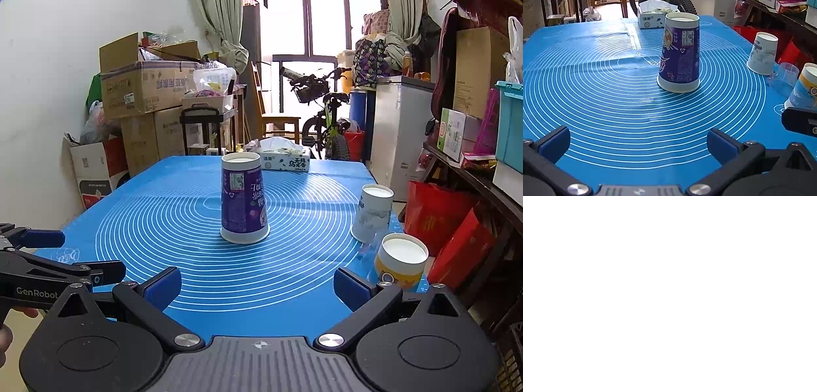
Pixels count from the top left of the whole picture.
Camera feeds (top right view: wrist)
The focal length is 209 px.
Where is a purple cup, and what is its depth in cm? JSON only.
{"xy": [679, 53], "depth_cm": 32.9}
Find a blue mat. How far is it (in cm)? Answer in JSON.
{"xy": [598, 92], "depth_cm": 36.6}
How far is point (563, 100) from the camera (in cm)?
34.8
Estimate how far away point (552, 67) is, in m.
0.451
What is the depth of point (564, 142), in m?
0.129
